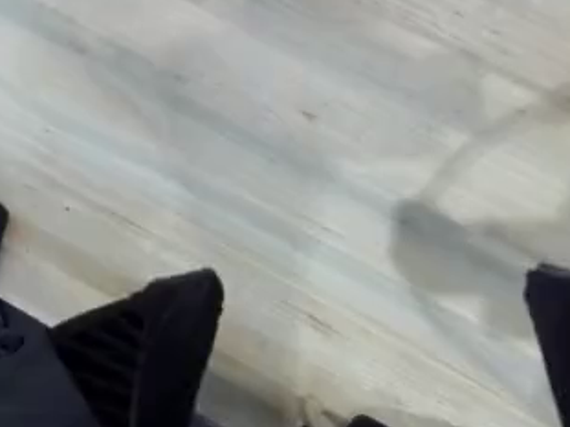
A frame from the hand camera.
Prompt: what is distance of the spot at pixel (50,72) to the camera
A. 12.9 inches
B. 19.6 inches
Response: B

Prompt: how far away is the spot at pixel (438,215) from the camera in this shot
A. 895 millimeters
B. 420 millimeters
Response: B

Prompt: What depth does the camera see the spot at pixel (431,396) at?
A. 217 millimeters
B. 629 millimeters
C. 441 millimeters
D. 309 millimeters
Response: C

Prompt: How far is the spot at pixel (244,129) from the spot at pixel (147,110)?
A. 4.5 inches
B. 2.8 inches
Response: B

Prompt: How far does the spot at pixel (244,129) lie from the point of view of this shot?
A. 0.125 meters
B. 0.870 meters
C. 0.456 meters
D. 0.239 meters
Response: C

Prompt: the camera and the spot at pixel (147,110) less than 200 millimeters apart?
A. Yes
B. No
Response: B

